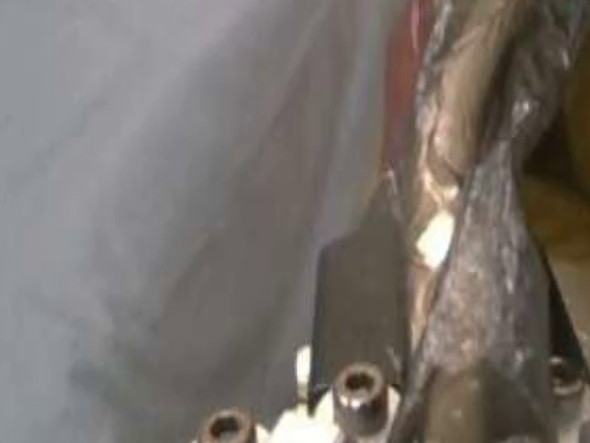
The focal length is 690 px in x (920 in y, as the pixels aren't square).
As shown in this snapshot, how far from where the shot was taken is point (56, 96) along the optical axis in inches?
15.92

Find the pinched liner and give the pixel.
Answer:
(486, 279)

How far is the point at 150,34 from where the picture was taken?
421 millimetres

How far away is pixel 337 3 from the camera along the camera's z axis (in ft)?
1.64

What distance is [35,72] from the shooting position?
1.383ft

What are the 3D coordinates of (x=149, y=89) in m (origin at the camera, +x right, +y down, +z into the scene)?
(-0.080, -0.055, 0.390)

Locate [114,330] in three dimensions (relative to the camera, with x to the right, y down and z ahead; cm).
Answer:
(-8.1, 3.7, 32.2)

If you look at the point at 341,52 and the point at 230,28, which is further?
the point at 341,52

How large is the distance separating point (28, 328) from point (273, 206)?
15.9 centimetres

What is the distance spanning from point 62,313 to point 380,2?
0.37 m

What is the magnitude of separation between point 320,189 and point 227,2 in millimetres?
122

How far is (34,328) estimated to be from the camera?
31.4 centimetres

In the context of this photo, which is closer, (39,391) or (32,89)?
(39,391)

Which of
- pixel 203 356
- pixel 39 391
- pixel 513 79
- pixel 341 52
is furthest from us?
pixel 341 52

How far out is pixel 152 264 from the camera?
1.122 ft

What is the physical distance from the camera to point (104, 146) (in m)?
0.37

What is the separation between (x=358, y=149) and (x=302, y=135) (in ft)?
0.35

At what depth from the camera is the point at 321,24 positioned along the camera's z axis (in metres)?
0.48
